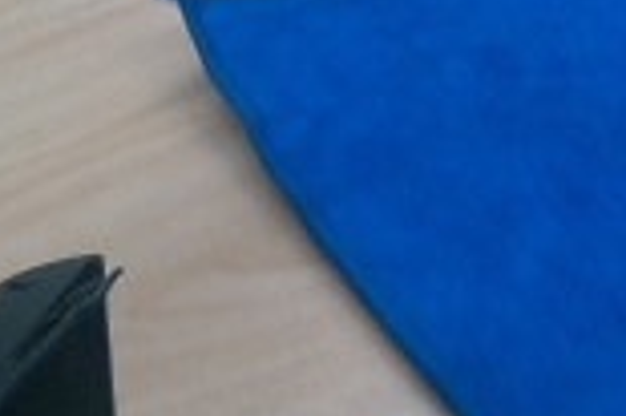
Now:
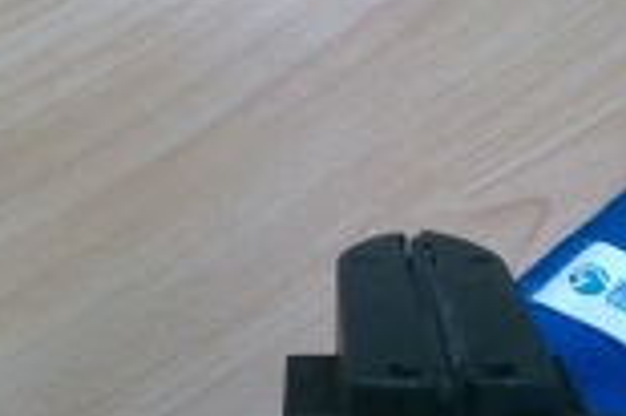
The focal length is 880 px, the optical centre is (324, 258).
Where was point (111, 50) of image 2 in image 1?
out of view
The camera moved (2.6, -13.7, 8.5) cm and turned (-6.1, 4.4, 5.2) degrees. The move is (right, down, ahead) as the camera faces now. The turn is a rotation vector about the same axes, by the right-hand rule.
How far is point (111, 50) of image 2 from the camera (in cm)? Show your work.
In image 1: out of view, so can't triangulate
Estimated depth ≈ 21.7 cm
